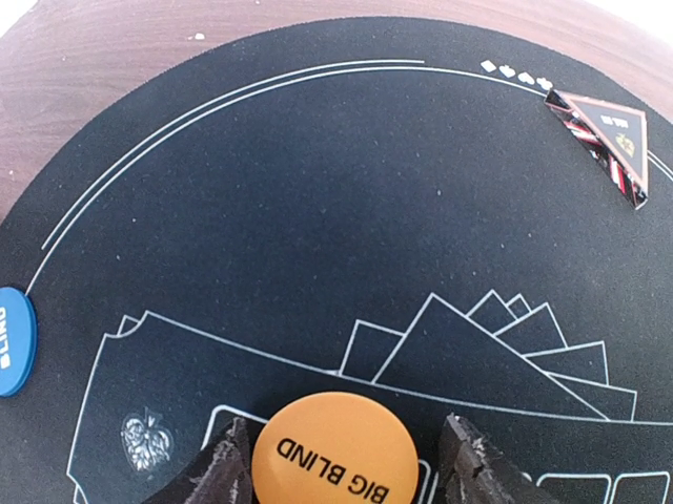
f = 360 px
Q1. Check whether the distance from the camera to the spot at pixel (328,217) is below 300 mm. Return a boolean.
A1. True

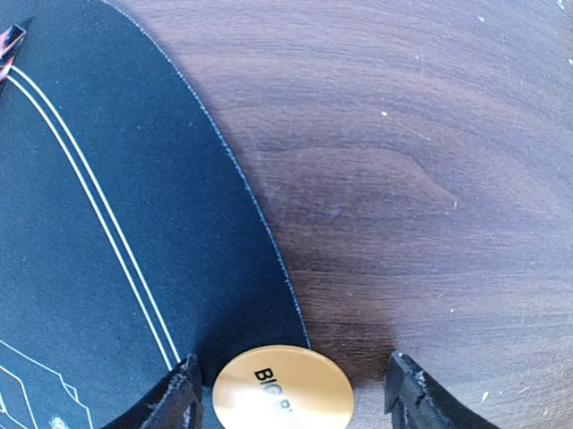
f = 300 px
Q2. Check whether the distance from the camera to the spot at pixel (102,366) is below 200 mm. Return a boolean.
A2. True

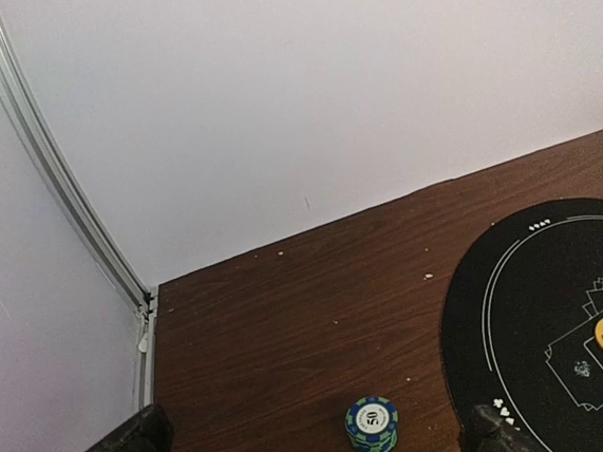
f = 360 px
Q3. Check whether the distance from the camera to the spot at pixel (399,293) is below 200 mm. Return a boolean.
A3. False

